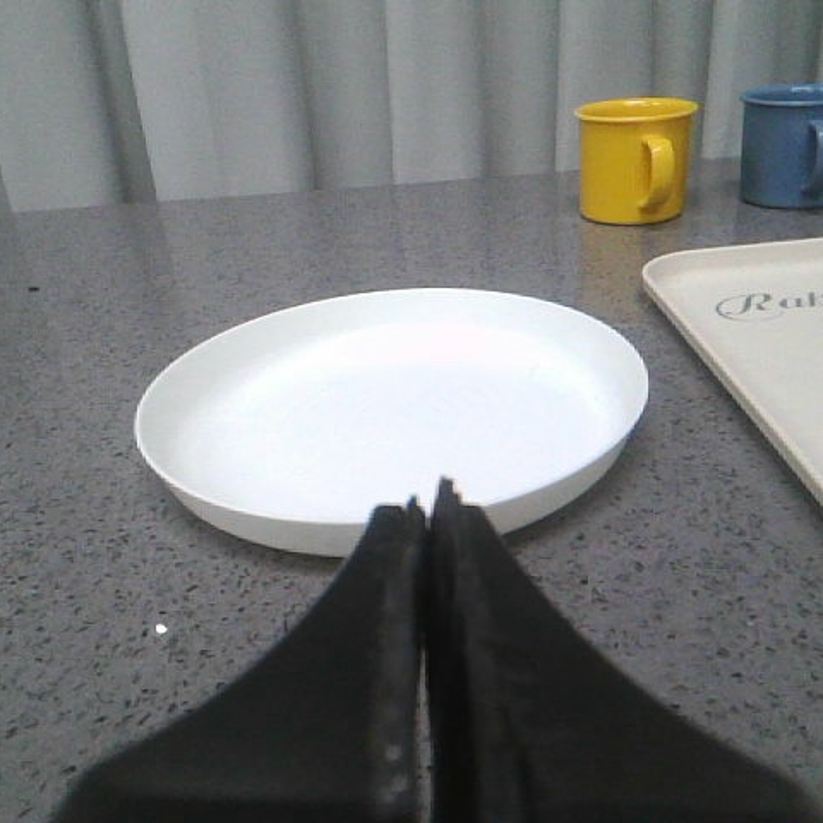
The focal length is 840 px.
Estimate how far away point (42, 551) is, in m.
0.262
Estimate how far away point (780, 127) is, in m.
0.532
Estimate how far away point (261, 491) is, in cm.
28.2
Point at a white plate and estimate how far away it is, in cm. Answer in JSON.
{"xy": [330, 410], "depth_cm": 33.4}
